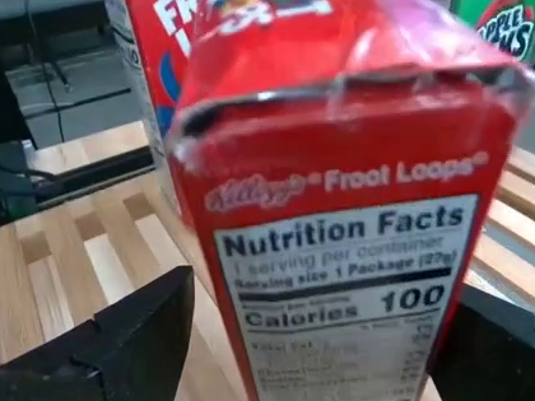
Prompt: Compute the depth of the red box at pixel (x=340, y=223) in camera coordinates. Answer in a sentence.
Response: The red box at pixel (x=340, y=223) appears at a camera distance of 55 millimeters.

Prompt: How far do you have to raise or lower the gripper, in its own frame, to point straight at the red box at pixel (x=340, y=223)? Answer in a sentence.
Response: In the tool frame, the red box at pixel (x=340, y=223)'s up/down displacement from the approach line is 35 millimeters up.

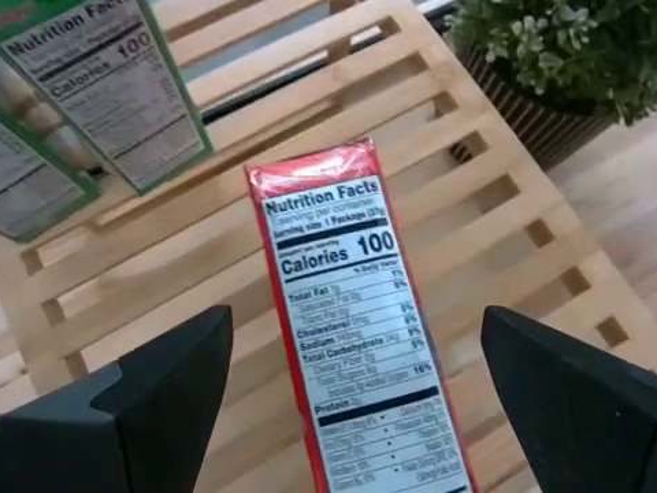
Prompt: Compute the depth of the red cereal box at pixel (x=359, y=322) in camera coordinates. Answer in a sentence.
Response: The red cereal box at pixel (x=359, y=322) appears at a camera distance of 127 millimeters.

